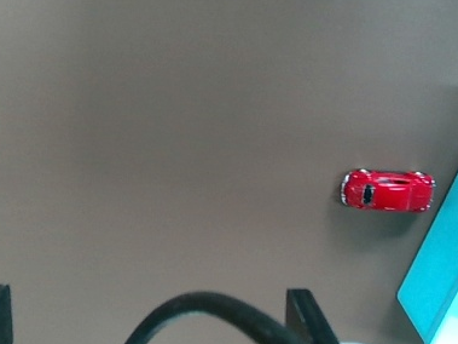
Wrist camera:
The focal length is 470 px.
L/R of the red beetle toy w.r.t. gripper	right
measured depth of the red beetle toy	523 millimetres
